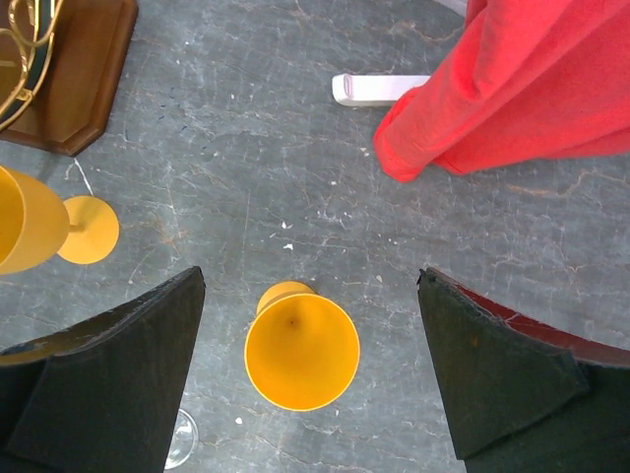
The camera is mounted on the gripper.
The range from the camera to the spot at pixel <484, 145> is 37 centimetres.
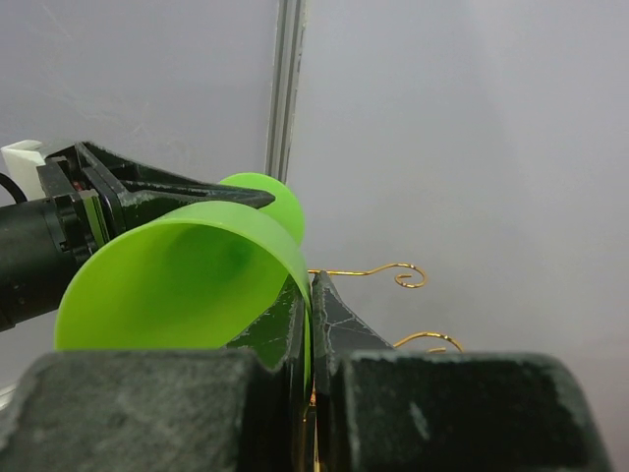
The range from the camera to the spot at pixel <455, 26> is 44 centimetres.
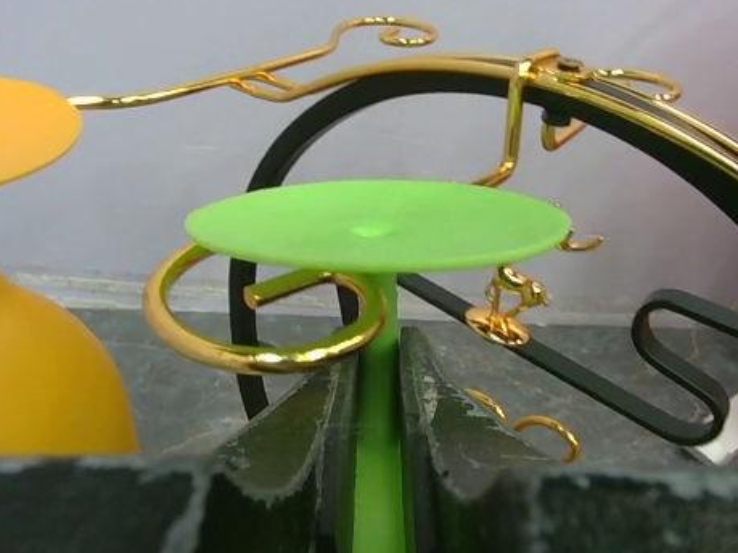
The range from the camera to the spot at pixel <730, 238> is 55 centimetres.
